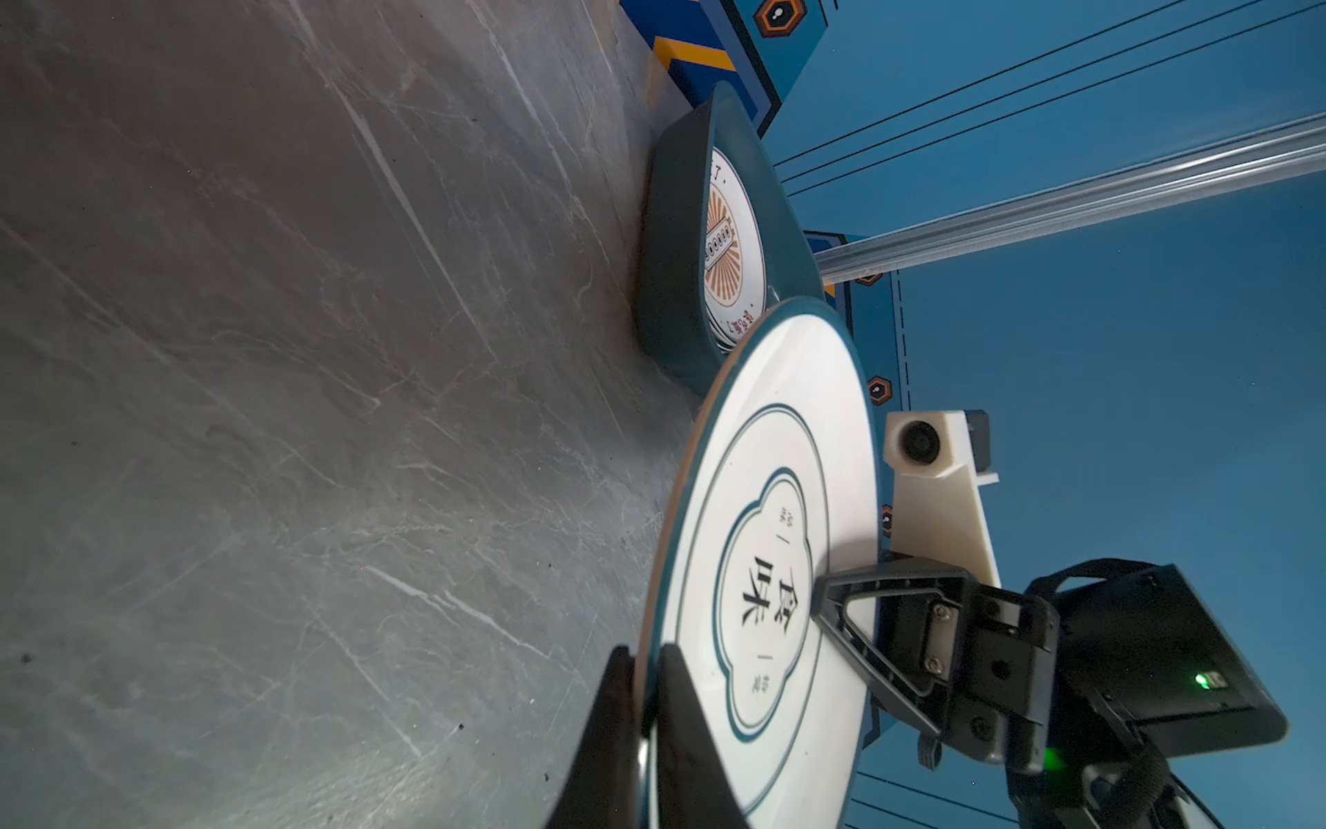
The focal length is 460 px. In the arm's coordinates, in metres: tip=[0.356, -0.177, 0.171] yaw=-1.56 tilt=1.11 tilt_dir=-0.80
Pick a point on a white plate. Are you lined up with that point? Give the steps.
White plate: at (771, 519)
Spot straight below the gripper: (303, 596)
Offset right in the image: about 0.069 m
Offset up in the image: about 0.027 m
Image right, in the arm's axes = (cos(yaw), sin(yaw)) = (cos(-1.56), sin(-1.56)) = (0.011, -1.000)
Image up, in the arm's axes = (-sin(yaw), cos(yaw)) = (1.000, 0.011)
Move = offset right * image right + offset up * image up = 0.069 * (0.011, -1.000) + 0.027 * (1.000, 0.011) = (0.028, -0.069) m
Goal = tip + move = (0.356, -0.177) + (0.028, -0.069) = (0.384, -0.246) m
Distance to move = sqrt(0.028^2 + (-0.069)^2) = 0.074 m
Lined up (within 0.02 m)? 0.074 >= 0.02, so no
